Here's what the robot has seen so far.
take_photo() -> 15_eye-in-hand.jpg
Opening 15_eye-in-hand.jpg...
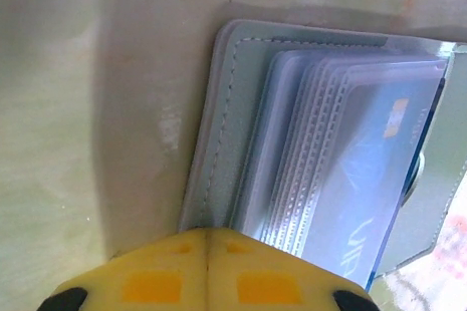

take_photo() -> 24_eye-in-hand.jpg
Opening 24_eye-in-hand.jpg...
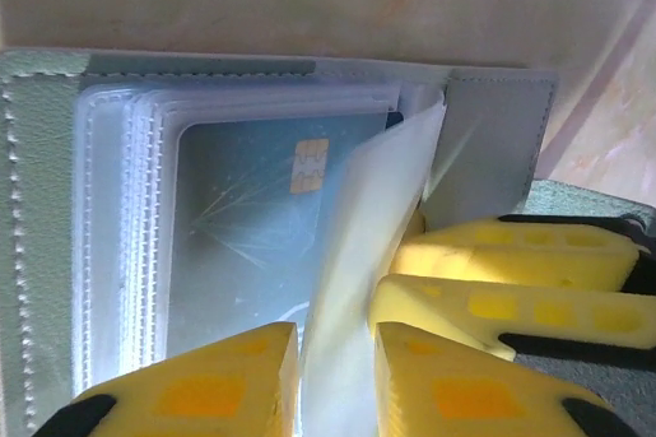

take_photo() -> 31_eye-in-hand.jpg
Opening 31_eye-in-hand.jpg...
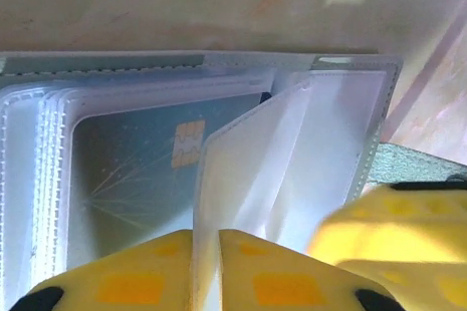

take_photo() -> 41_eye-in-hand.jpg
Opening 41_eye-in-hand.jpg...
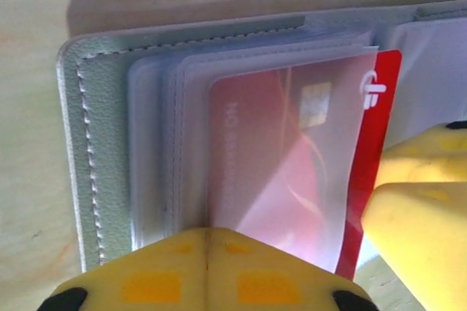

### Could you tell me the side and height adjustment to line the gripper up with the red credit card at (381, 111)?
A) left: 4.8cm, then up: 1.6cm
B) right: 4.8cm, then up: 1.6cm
B) right: 4.8cm, then up: 1.6cm

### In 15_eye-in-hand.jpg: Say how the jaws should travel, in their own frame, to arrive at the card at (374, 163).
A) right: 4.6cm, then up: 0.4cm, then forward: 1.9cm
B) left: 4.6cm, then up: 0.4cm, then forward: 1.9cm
A) right: 4.6cm, then up: 0.4cm, then forward: 1.9cm

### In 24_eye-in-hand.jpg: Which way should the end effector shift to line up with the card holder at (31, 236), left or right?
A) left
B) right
A) left

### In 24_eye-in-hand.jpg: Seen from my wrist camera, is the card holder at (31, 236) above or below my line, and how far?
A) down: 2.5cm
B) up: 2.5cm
B) up: 2.5cm

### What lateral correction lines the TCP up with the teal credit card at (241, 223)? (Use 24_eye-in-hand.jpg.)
left: 1.8cm

